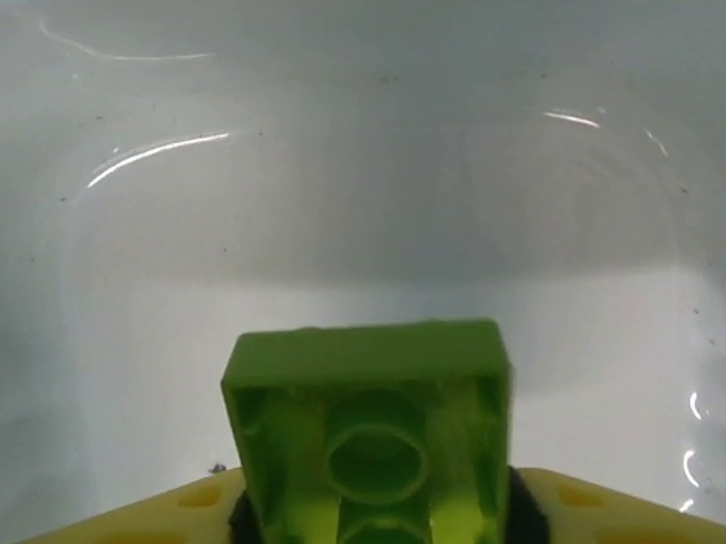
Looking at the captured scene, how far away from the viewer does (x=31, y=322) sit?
0.126 meters

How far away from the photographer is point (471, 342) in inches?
2.86

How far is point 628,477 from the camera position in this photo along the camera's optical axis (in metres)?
0.131

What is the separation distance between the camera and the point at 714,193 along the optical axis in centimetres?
11.3

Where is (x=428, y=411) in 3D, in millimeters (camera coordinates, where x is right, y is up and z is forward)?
(8, -17, 73)

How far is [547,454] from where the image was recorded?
132 millimetres

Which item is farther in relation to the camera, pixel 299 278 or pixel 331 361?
pixel 299 278

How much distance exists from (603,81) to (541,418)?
0.231ft

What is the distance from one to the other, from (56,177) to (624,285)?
0.383ft

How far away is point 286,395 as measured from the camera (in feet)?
0.240

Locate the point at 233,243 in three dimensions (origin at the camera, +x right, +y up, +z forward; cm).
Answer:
(-2.6, 0.6, 12.5)

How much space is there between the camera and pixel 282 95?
11.3 centimetres

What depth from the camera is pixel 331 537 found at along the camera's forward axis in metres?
0.083

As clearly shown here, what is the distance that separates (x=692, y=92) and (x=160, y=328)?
4.58 inches

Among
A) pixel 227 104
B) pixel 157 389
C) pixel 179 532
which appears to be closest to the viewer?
pixel 179 532

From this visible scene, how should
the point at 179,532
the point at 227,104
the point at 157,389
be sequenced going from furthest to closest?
the point at 157,389, the point at 227,104, the point at 179,532

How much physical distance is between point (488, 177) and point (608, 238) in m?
0.027

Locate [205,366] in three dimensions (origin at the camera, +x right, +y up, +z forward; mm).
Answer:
(-34, -21, 134)

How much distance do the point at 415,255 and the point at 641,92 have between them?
0.054m

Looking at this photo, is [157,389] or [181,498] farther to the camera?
[157,389]

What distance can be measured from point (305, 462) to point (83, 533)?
0.087 ft

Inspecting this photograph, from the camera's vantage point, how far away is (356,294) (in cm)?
12.8

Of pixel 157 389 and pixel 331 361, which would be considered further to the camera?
pixel 157 389
